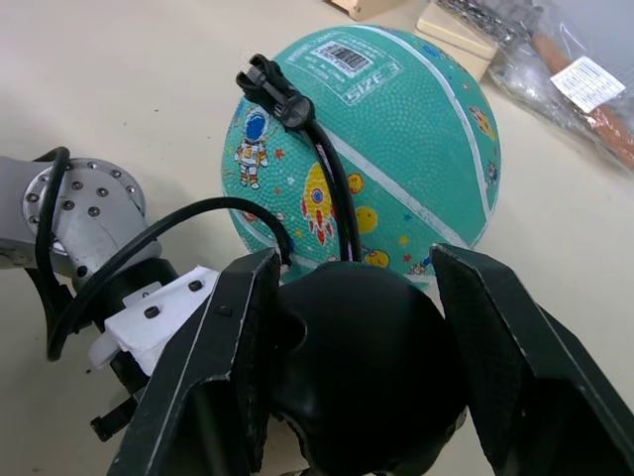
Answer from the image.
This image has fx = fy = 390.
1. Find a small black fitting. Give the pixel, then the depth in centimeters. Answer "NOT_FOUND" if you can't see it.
(272,84), 16.0 cm
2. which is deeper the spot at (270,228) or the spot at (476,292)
Farther: the spot at (270,228)
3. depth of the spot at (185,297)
I'd estimate 16.7 cm.
